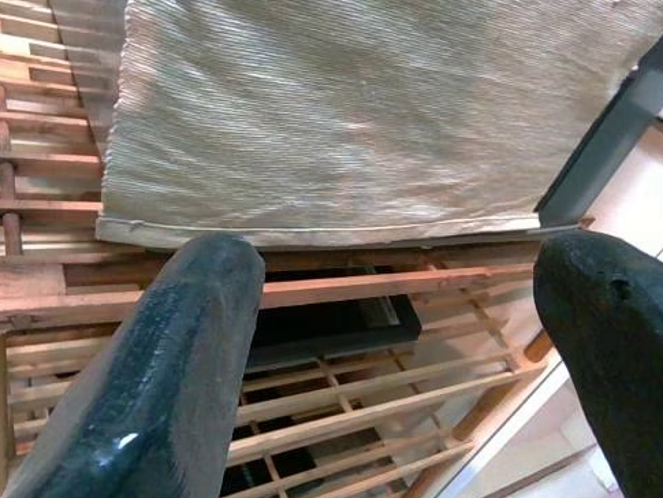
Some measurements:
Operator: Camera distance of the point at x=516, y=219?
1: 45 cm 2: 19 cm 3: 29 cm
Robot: 1: 45 cm
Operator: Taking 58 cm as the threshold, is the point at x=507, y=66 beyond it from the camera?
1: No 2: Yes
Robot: 1: No
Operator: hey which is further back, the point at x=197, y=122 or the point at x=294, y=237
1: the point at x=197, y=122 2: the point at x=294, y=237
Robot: 2: the point at x=294, y=237
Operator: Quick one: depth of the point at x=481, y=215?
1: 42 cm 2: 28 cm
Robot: 1: 42 cm
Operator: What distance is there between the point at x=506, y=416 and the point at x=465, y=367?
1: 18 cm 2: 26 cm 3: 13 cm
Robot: 3: 13 cm
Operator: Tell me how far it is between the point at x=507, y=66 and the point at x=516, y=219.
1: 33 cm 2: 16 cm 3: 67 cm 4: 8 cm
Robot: 2: 16 cm
